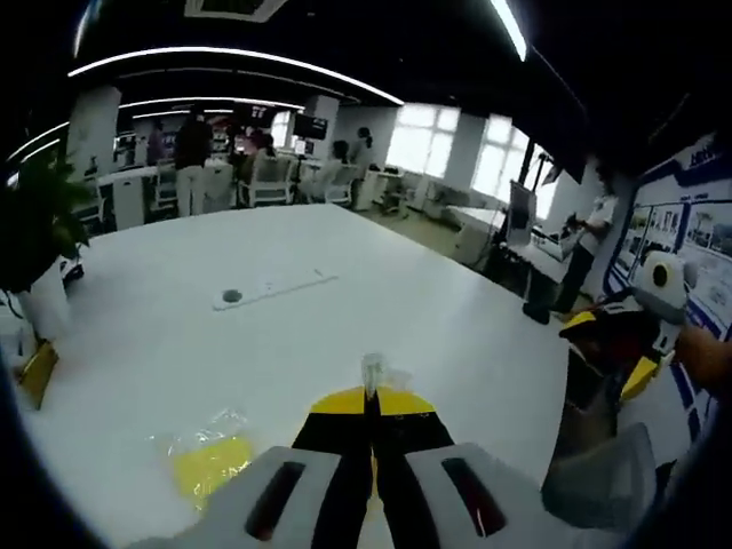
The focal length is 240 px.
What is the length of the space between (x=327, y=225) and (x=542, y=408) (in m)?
0.873

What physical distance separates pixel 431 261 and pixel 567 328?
2.009 feet

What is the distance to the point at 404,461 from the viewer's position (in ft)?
0.163

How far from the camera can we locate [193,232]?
62.1 cm

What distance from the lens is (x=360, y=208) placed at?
4299 millimetres

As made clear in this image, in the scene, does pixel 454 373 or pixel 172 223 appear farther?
pixel 172 223

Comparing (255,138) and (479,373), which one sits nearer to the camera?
(479,373)

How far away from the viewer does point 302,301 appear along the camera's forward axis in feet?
1.508

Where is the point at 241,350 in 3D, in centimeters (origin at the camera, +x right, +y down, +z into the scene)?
(-19.5, 11.6, 31.7)

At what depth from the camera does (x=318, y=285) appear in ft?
1.723

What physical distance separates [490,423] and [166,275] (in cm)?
69.6

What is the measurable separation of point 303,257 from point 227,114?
614.1 cm

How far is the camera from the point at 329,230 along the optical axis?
85.4 cm

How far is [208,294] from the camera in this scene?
40.3 centimetres

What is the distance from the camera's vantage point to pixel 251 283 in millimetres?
472

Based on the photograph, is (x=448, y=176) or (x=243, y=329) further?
(x=448, y=176)

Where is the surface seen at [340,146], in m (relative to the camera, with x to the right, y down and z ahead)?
(-0.382, -1.610, 2.748)

